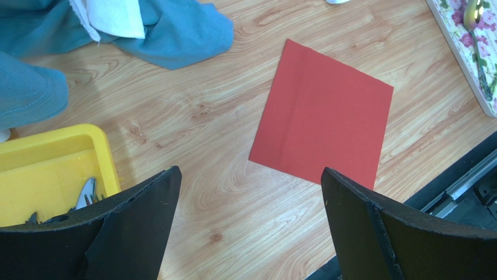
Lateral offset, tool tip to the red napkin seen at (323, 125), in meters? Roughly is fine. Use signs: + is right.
+0.11

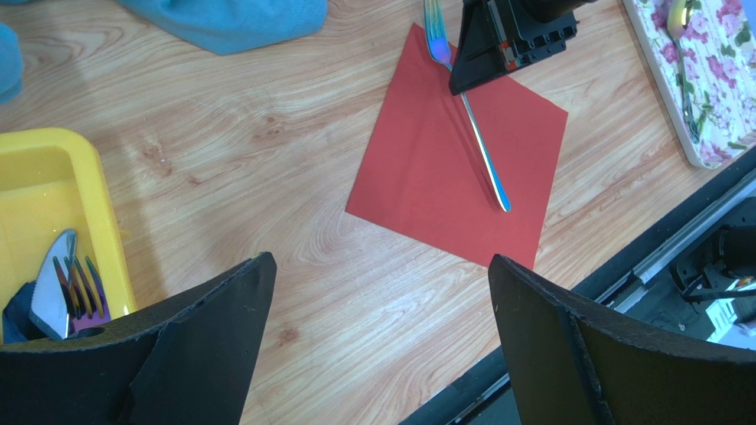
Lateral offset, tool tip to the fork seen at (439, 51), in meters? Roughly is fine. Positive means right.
+0.05

